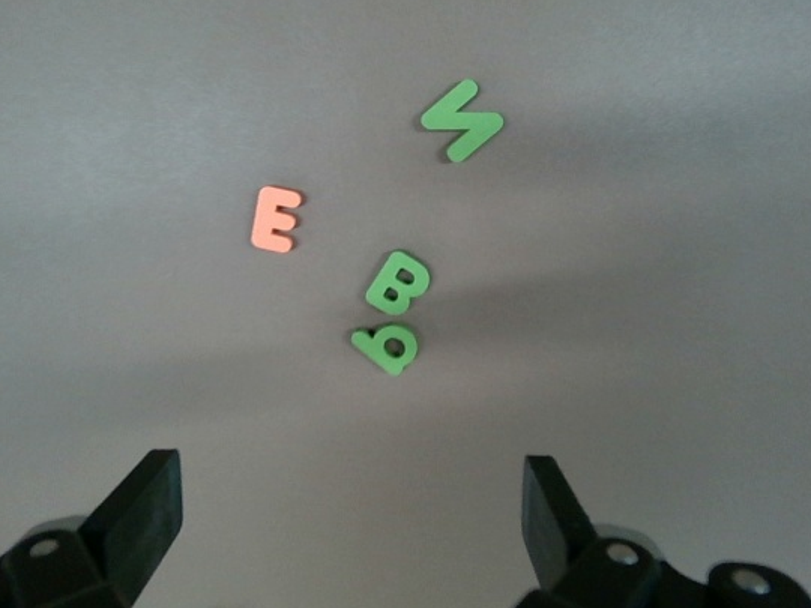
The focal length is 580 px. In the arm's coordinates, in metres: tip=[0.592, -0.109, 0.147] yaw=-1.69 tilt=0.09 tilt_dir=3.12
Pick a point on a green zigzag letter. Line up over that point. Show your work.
Green zigzag letter: at (446, 117)
Going straight down, the gripper lands at: (367, 334)
Offset right in the picture ≈ 0.041 m
Offset up in the picture ≈ 0.110 m
Picture right, in the arm's axes = (cos(yaw), sin(yaw)) = (cos(-1.69), sin(-1.69)) = (-0.119, -0.993)
Picture up, in the arm's axes = (-sin(yaw), cos(yaw)) = (0.993, -0.119)
Move = offset right × picture right + offset up × picture up = 0.041 × (-0.119, -0.993) + 0.110 × (0.993, -0.119) = (0.104, -0.054) m
Goal = tip + move = (0.592, -0.109) + (0.104, -0.054) = (0.696, -0.163) m
Length of the move = √(0.104² + (-0.054)²) = 0.117 m
Lined up before the move (within 0.02 m)? 0.117 ≥ 0.02, so no
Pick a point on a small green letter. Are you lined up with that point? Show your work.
Small green letter: at (389, 346)
Going straight down, the gripper lands at: (367, 334)
Offset right in the picture ≈ 0.011 m
Offset up in the picture ≈ -0.009 m
Picture right, in the arm's axes = (cos(yaw), sin(yaw)) = (cos(-1.69), sin(-1.69)) = (-0.119, -0.993)
Picture up, in the arm's axes = (-sin(yaw), cos(yaw)) = (0.993, -0.119)
Move = offset right × picture right + offset up × picture up = 0.011 × (-0.119, -0.993) + (-0.009) × (0.993, -0.119) = (-0.010, -0.010) m
Goal = tip + move = (0.592, -0.109) + (-0.010, -0.010) = (0.582, -0.119) m
Length of the move = √((-0.010)² + (-0.010)²) = 0.014 m
Lined up (within 0.02 m)? 0.014 < 0.02, so yes
